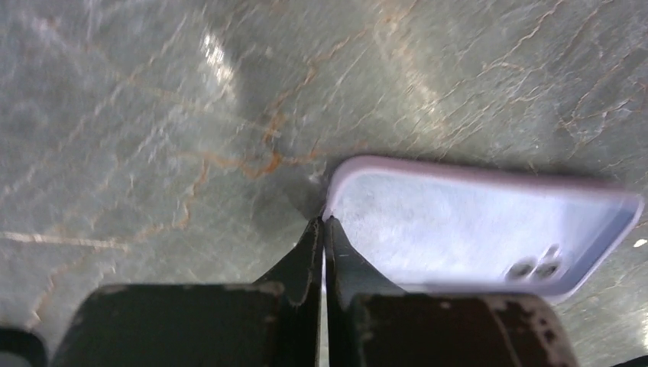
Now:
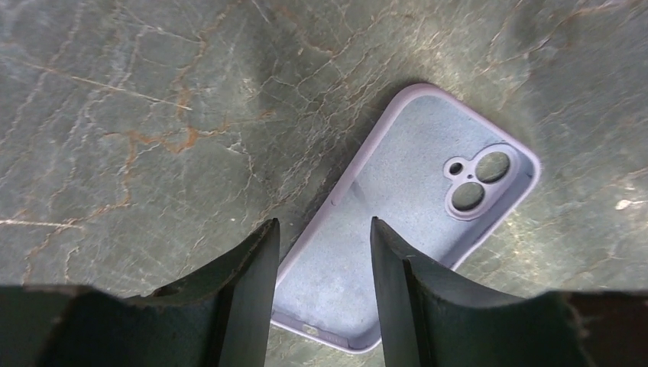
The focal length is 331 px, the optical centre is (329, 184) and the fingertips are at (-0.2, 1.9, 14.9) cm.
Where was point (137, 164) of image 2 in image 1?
[206, 186]
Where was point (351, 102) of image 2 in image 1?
[442, 142]
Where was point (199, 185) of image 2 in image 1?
[268, 210]
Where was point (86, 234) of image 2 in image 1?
[129, 253]
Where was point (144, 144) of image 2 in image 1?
[219, 166]
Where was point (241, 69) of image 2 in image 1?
[345, 100]
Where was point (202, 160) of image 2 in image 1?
[278, 187]
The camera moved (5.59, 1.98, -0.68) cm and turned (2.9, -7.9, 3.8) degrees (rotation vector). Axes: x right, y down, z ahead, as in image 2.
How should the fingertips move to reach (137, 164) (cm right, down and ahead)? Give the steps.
Match in image 1: (206, 186)
Lens distortion: small
Corrected for the turn = (206, 186) rotated by (-2.9, 7.9, -3.8) degrees = (256, 209)
Parallax in x = 256 − 137 = 119 px
Pixels from centre = 256 − 329 = -73 px
Depth = (focal length × move right − pixels from centre × move ahead) ÷ parallax = (331 × 5.59 − (-73) × (-0.68)) ÷ 119 = (1850.29 − 49.64) ÷ 119 = 1800.65 ÷ 119 = 15.1 cm
Right of the camera = (x − centre x) × depth ÷ focal length = (137 − 329) × 15.1 ÷ 331 = -8.8 cm
Down from the camera = (y − centre y) × depth ÷ focal length = (164 − 184) × 15.1 ÷ 331 = -0.9 cm
Offset = (right, down, depth) − fingertips = (-8.8, -0.9, 15.1) − (-0.2, 1.9, 14.9) = (-8.6, -2.8, 0.2) cm
Between the fingers? no
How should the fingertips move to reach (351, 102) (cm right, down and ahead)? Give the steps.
Match in image 1: (442, 142)
Lens distortion: small
Corrected for the turn = (442, 142) rotated by (-2.9, 7.9, -3.8) degrees = (492, 148)
Parallax in x = 492 − 351 = 141 px
Pixels from centre = 492 − 329 = 163 px
Depth = (focal length × move right − pixels from centre × move ahead) ÷ parallax = (331 × 5.59 − 163 × (-0.68)) ÷ 141 = (1850.29 − (-110.84)) ÷ 141 = 1961.13 ÷ 141 = 13.9 cm
Right of the camera = (x − centre x) × depth ÷ focal length = (351 − 329) × 13.9 ÷ 331 = 0.9 cm
Down from the camera = (y − centre y) × depth ÷ focal length = (102 − 184) × 13.9 ÷ 331 = -3.4 cm
Offset = (right, down, depth) − fingertips = (0.9, -3.4, 13.9) − (-0.2, 1.9, 14.9) = (1.1, -5.3, -1.0) cm
Between the fingers? no
